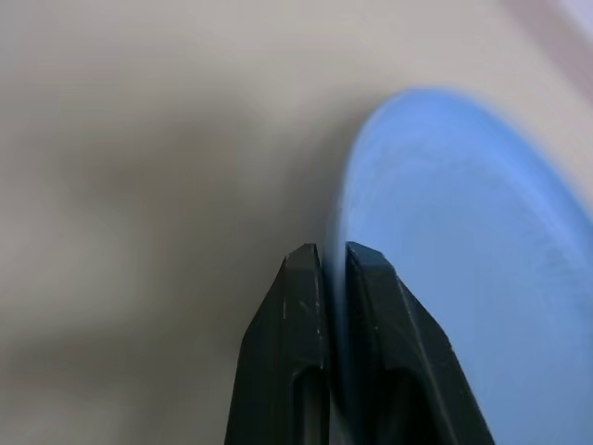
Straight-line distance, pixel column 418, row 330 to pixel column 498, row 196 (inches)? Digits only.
5.7
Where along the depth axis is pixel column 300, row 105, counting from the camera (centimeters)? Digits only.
13.7
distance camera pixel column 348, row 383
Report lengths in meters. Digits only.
0.069
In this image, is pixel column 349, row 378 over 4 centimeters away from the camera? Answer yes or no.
Yes.
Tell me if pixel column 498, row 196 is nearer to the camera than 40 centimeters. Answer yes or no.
Yes.
